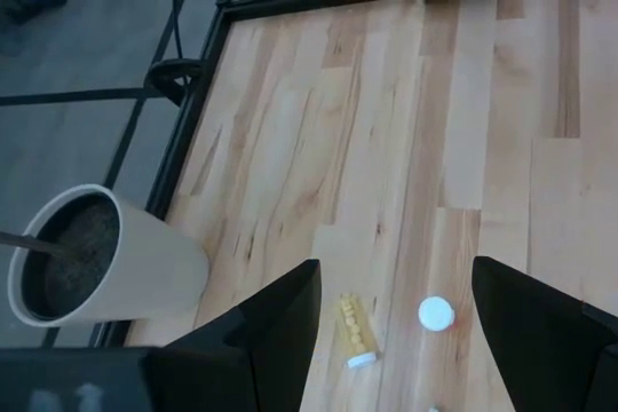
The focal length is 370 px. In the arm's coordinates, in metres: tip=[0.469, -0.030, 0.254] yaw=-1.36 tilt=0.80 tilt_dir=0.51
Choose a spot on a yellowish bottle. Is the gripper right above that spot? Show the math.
Yellowish bottle: pixel (356, 330)
Going straight down, the gripper lands at: (457, 338)
Gap right in the image ≈ -0.097 m
Gap up in the image ≈ 0.011 m
Image right, in the arm's axes = (cos(yaw), sin(yaw)) = (cos(-1.36), sin(-1.36)) = (0.209, -0.978)
Image up, in the arm's axes = (-sin(yaw), cos(yaw)) = (0.978, 0.209)
Move = gap right · image right + gap up · image up = -0.097 · (0.209, -0.978) + 0.011 · (0.978, 0.209) = (-0.010, 0.097) m
Goal = tip + move = (0.469, -0.030) + (-0.010, 0.097) = (0.459, 0.067) m
Distance to move = √((-0.010)² + 0.097²) = 0.098 m
Lined up (within 0.02 m)? 0.098 ≥ 0.02, so no
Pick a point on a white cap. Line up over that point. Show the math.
White cap: pixel (436, 314)
Going straight down, the gripper lands at: (457, 338)
Gap right in the image ≈ -0.010 m
Gap up in the image ≈ 0.014 m
Image right, in the arm's axes = (cos(yaw), sin(yaw)) = (cos(-1.36), sin(-1.36)) = (0.209, -0.978)
Image up, in the arm's axes = (-sin(yaw), cos(yaw)) = (0.978, 0.209)
Move = gap right · image right + gap up · image up = -0.010 · (0.209, -0.978) + 0.014 · (0.978, 0.209) = (0.012, 0.013) m
Goal = tip + move = (0.469, -0.030) + (0.012, 0.013) = (0.481, -0.017) m
Distance to move = √(0.012² + 0.013²) = 0.018 m
Already lined up (within 0.02 m)? 0.018 < 0.02, so yes
